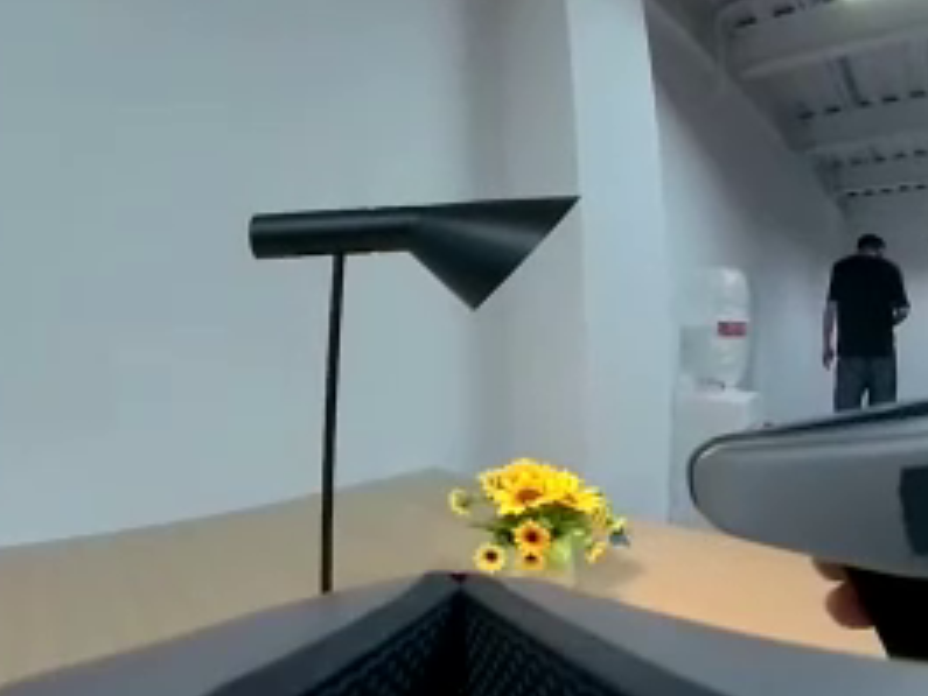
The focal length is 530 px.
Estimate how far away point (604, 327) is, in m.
1.300
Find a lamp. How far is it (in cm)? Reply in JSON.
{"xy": [386, 236], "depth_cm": 48.1}
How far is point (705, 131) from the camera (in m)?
2.488
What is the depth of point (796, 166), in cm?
365.9
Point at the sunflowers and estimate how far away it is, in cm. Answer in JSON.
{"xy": [534, 515], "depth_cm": 56.1}
